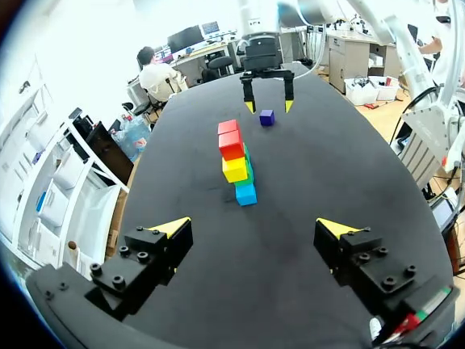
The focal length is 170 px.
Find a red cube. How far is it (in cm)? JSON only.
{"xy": [231, 143], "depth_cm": 23.6}
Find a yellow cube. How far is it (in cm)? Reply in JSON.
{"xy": [234, 169], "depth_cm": 24.4}
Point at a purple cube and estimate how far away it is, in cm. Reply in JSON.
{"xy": [266, 116], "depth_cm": 41.6}
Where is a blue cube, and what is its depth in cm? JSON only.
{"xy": [245, 191], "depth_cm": 28.0}
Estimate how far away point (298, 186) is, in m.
0.302
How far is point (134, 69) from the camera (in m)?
2.169
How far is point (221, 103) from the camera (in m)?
0.581
